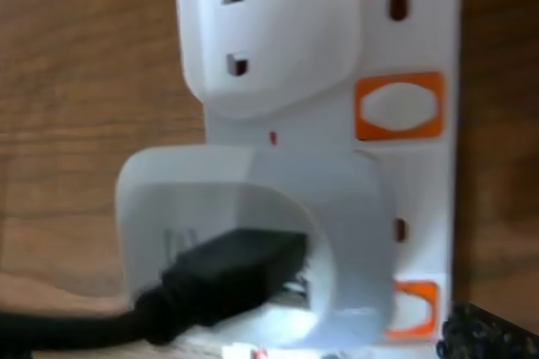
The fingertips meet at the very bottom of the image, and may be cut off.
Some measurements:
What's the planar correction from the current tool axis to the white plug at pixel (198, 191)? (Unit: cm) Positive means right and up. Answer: [-0.4, 3.5]
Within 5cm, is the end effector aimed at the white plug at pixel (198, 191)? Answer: yes
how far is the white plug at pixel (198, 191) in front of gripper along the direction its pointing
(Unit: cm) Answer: 1.1
